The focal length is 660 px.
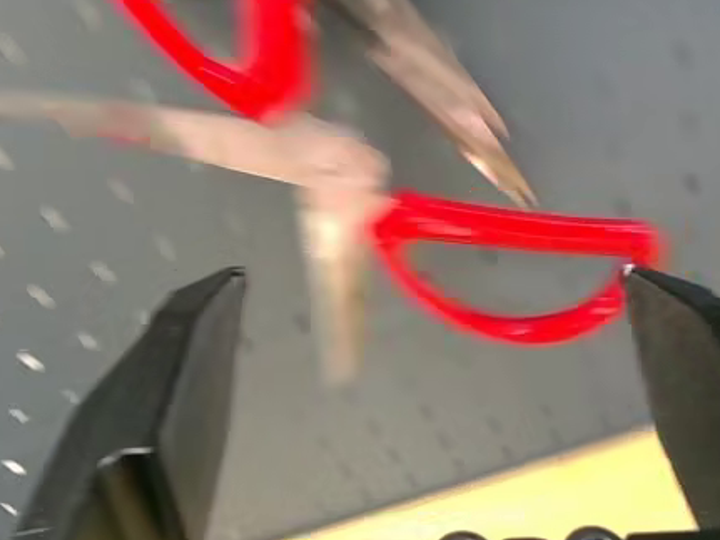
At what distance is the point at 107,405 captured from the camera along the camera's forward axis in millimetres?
84

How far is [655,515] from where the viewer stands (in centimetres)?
29.7

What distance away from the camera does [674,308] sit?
10.6 cm

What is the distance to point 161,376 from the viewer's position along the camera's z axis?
0.291 feet

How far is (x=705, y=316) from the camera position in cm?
9.7

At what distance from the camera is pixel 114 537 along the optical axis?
75 mm

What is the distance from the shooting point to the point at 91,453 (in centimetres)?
7.6

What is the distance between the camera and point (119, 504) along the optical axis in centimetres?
7.6

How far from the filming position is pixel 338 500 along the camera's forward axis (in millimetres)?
355
